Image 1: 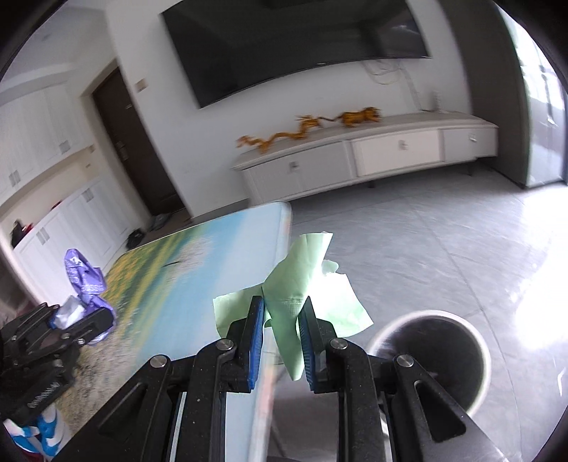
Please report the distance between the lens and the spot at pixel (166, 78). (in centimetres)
99

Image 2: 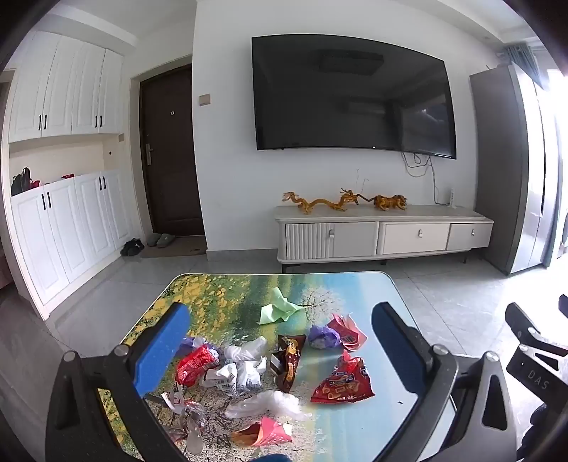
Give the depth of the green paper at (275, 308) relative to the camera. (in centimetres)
39

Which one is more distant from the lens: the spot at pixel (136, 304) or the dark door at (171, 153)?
dark door at (171, 153)

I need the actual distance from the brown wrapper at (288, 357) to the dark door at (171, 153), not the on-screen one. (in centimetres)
241

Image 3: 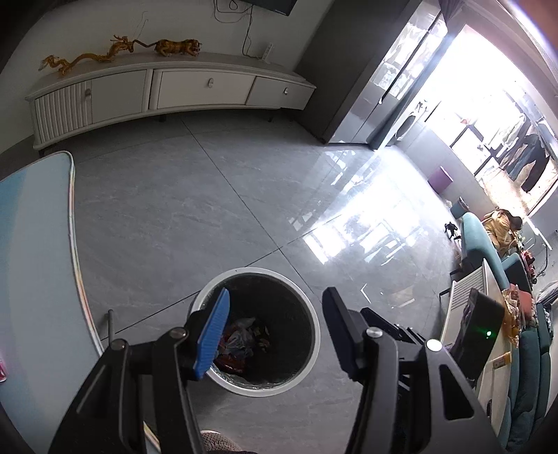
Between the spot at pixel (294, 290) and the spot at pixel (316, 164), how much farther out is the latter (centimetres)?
90

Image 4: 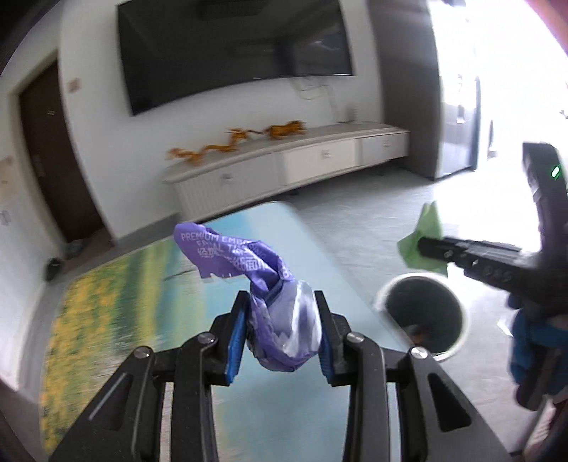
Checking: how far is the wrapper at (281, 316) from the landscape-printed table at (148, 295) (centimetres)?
30

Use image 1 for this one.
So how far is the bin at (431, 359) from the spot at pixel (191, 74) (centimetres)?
169

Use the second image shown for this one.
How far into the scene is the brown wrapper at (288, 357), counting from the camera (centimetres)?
28

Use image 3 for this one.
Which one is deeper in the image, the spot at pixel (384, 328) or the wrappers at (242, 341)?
wrappers at (242, 341)

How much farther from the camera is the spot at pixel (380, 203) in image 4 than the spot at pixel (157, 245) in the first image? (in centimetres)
77

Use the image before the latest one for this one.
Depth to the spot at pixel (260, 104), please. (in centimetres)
123

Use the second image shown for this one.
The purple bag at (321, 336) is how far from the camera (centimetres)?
31

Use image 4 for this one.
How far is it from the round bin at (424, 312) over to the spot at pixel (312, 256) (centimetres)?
45

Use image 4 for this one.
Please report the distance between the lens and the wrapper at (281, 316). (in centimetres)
9

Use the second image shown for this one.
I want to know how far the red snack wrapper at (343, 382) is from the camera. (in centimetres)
24

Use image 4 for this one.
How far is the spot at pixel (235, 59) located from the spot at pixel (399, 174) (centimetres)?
153

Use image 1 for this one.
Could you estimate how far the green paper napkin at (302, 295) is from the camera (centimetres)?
11

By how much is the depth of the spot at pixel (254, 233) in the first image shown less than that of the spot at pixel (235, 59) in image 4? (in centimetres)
59

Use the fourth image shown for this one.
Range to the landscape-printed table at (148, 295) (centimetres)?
29

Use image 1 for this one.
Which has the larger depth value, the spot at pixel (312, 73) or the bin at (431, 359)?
spot at pixel (312, 73)

